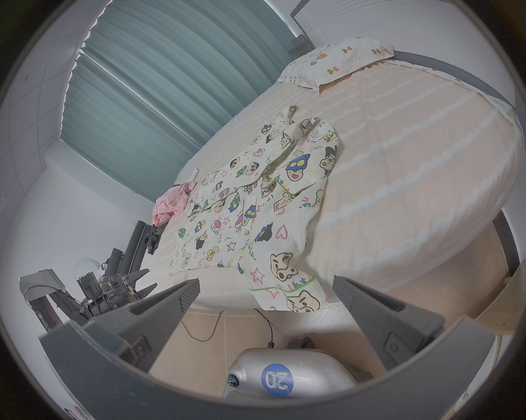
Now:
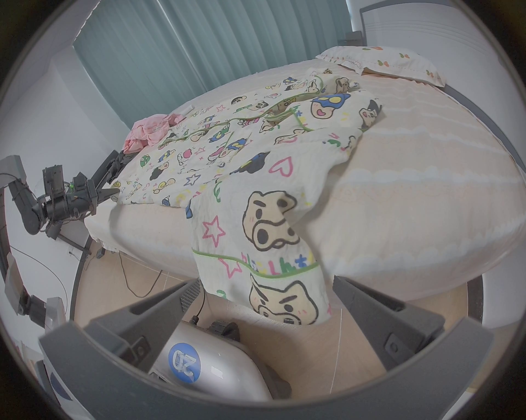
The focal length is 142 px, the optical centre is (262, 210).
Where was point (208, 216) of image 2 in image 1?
[252, 268]
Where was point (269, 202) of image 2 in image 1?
[279, 260]
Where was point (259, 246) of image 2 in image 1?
[281, 280]
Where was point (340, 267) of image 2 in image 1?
[329, 276]
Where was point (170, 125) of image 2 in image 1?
[187, 193]
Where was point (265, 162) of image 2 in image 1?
[272, 232]
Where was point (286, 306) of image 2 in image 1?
[303, 303]
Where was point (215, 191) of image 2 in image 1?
[251, 254]
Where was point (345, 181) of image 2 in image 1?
[320, 225]
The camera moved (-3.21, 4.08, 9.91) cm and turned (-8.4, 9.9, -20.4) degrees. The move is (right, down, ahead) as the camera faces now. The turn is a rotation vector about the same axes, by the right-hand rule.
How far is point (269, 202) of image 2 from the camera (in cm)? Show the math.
Same point in image 1: (279, 260)
Lens distortion: small
Without the rotation = (279, 260) rotated by (8.4, -9.9, 20.4) degrees = (240, 237)
Parallax in y = 237 - 202 = 35 px
Pixels from centre = 237 - 210 = 27 px
Depth = (focal length · move down - pixels from centre · move ahead) / parallax = (142 · 4.08 - 27 · 9.91) / 35 = (579.36 - 267.57) / 35 = 311.79 / 35 = 8.9 cm
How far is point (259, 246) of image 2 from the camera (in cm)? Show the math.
Same point in image 1: (281, 280)
Lens distortion: small
Without the rotation = (281, 280) rotated by (8.4, -9.9, 20.4) degrees = (236, 254)
Parallax in x = 236 - 259 = -23 px
Pixels from centre = 236 - 262 = -26 px
Depth = (focal length · move right - pixels from centre · move ahead) / parallax = (142 · (-3.21) - (-26) · 9.91) / (-23) = (-455.82 - (-257.66)) / (-23) = -198.16 / (-23) = 8.6 cm
